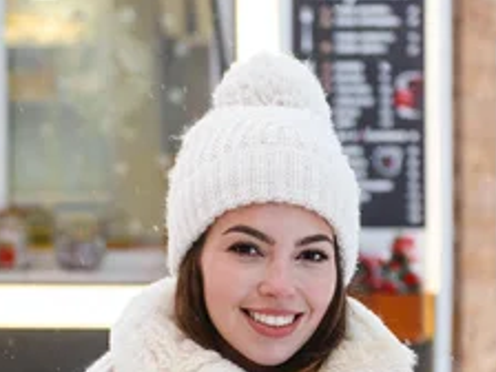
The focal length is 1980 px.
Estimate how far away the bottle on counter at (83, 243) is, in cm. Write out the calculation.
Endpoints: (80, 204), (80, 272)
Actual span ≈ 24.6 cm
Span in pixels = 272 - 204 = 68 px
Distance = focal length · actual span / span in pixels = 1980 · 24.6 / 68 = 716.3 cm
